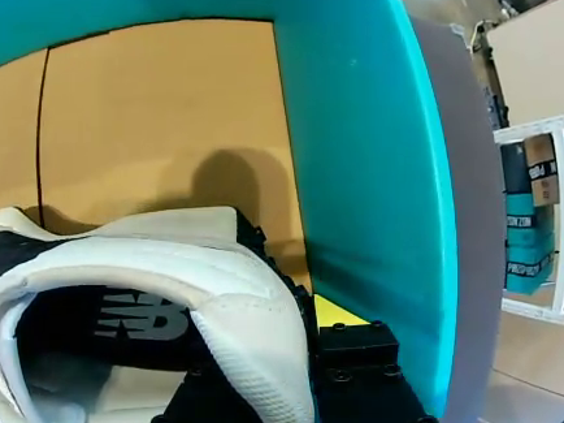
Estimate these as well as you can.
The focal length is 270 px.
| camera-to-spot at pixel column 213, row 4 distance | 168 millimetres |
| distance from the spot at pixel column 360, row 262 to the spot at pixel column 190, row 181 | 127 millimetres |
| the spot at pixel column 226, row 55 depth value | 191 millimetres |
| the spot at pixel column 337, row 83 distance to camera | 130 millimetres |
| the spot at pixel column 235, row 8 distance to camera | 178 millimetres |
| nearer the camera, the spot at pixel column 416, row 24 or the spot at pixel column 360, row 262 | the spot at pixel column 360, row 262 |
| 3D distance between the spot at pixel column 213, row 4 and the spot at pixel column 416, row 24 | 261 millimetres |
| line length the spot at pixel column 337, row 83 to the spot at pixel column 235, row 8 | 130 millimetres |
